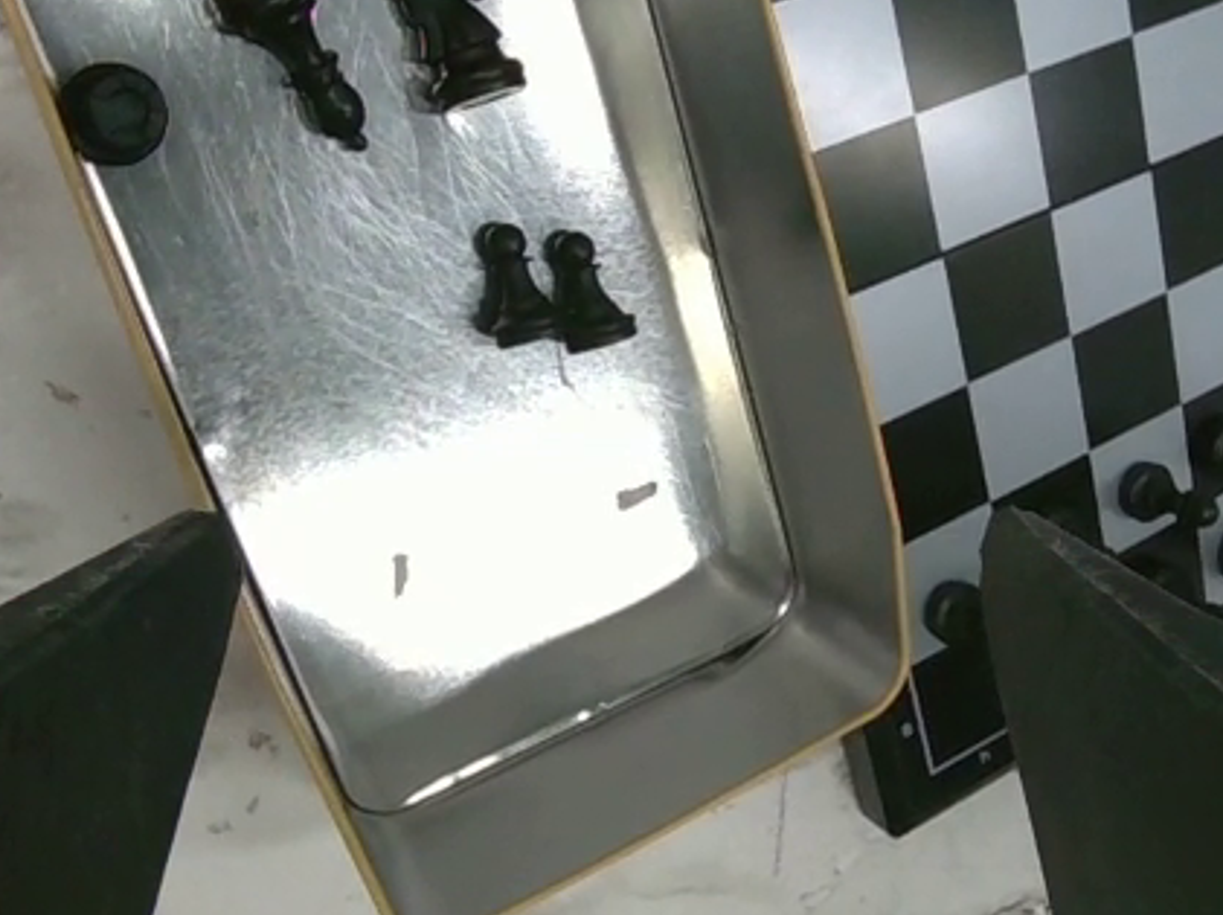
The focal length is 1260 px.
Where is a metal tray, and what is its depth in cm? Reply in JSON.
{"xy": [573, 550], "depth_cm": 27.6}
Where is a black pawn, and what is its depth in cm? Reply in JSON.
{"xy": [521, 320], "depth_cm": 24.9}
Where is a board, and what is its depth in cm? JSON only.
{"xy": [1189, 79], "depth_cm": 30.4}
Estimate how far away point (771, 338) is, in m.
0.27
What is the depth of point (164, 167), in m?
0.23
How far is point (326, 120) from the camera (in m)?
0.23
